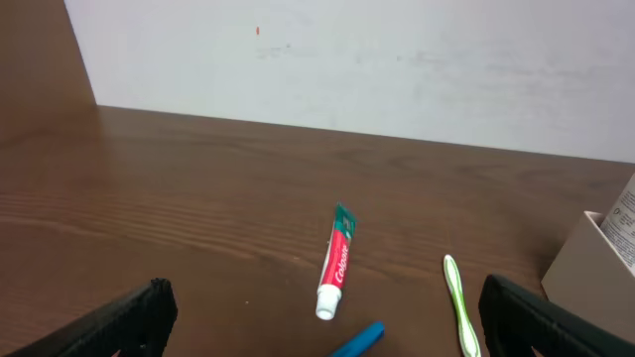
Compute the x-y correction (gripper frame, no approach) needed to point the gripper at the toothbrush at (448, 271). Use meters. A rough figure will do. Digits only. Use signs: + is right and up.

[+0.13, -0.15]

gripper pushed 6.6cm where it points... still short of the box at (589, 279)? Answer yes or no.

Yes

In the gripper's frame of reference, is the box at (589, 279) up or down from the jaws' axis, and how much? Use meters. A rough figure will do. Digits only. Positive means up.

-0.11

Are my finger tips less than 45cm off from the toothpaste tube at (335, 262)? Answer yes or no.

Yes

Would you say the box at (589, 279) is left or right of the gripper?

right

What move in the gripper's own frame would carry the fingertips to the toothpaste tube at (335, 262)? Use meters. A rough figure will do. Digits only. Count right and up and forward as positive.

[+0.02, -0.13, +0.17]

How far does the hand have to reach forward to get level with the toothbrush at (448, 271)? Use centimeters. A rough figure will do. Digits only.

18

